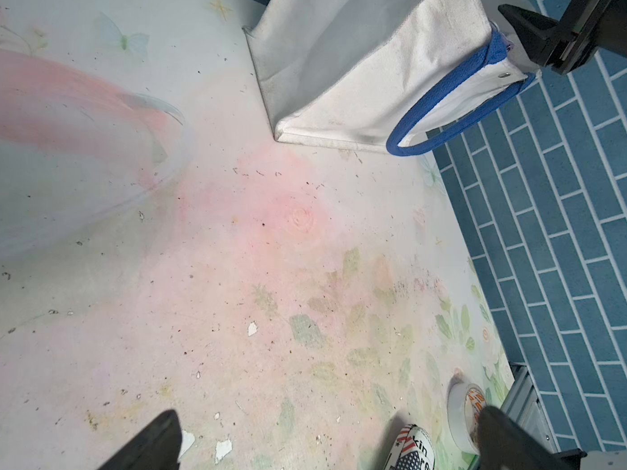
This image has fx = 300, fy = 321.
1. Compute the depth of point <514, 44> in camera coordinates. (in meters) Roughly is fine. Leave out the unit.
0.30
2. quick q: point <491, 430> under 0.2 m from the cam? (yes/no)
Yes.
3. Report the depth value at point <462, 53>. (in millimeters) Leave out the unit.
287
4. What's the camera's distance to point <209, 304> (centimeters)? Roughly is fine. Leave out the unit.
28
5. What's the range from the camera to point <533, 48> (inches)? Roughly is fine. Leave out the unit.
11
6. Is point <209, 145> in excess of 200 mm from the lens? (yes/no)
Yes.
